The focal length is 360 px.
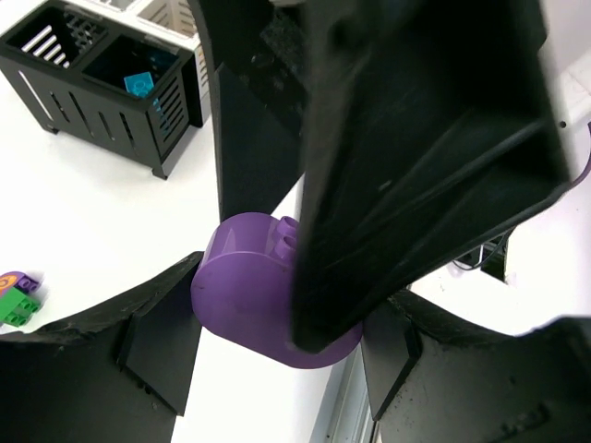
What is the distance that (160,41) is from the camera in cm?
41.9

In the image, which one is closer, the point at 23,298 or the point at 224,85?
the point at 224,85

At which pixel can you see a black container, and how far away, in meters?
[102, 111], 0.398 meters

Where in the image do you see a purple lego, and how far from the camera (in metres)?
[245, 295], 0.120 metres

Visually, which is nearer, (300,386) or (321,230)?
(321,230)

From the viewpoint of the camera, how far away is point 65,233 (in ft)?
1.427

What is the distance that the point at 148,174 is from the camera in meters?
0.486

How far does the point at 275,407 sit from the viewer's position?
386 mm

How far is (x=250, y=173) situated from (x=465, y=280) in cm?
42.5

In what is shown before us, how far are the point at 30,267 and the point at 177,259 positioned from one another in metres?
0.164

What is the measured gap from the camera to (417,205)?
0.083 m

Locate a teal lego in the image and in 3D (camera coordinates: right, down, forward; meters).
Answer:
[138,83], at (-0.191, -0.173, 0.440)

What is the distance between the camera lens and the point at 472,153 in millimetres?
77

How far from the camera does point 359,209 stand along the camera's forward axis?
0.255 feet

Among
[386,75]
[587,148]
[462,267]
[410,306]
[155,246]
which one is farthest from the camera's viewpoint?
[587,148]

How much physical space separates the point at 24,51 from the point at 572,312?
0.735 m

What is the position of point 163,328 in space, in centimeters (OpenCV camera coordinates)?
(-3.6, 2.8, 9.9)

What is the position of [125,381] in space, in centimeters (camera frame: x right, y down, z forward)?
(-3.7, 3.4, 7.8)

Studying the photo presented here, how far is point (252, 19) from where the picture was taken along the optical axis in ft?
0.397

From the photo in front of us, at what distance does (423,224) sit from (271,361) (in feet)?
1.173
